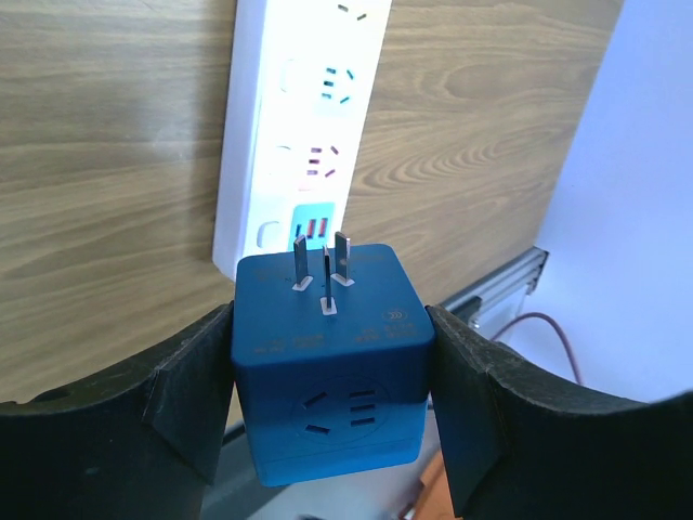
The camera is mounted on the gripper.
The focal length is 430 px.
- Would a depth camera at this viewpoint give the white power strip a lesser depth reading than the plug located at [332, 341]?
- no
- Treating the image as a 2D array with row 0 at the bottom, is the plug in a lower-numbered row than the white power strip?
- yes
- If objects were handed over in order from the top of the image to the bottom, which of the white power strip or the plug would be handed over first?
- the white power strip
